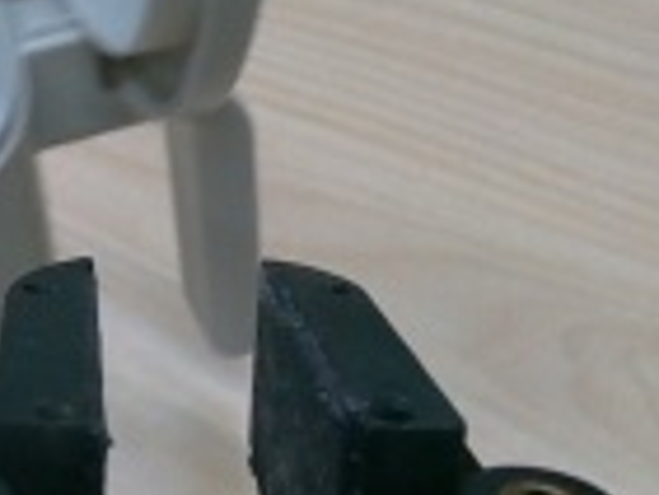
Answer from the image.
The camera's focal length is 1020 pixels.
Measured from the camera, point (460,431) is 8.1 cm away.
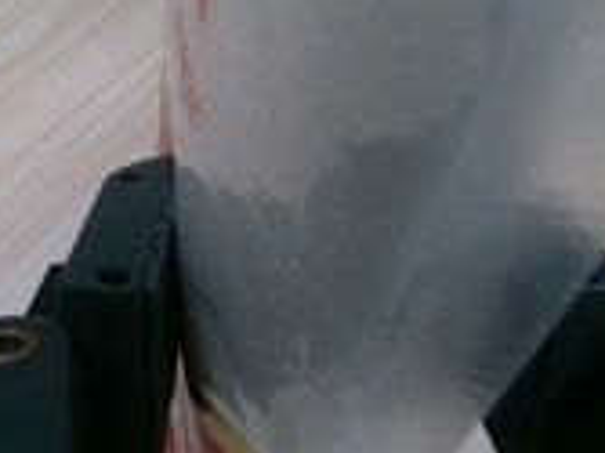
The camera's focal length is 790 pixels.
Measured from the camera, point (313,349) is 7.4 cm away.
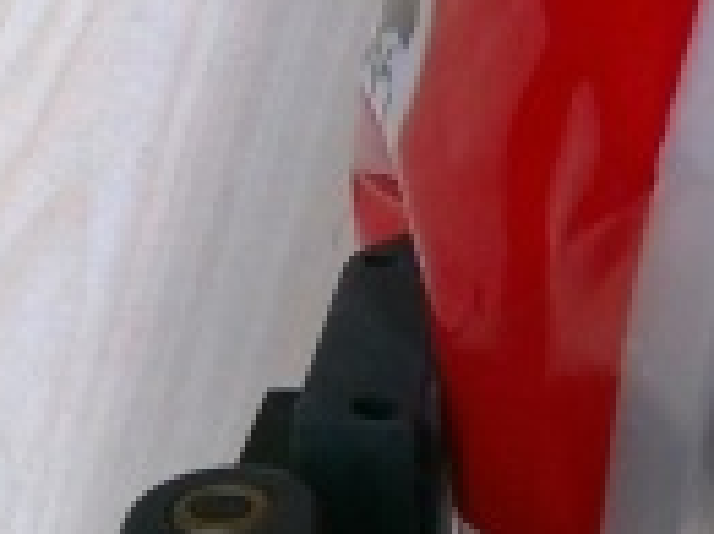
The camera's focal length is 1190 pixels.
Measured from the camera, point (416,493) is 8.3 cm away.
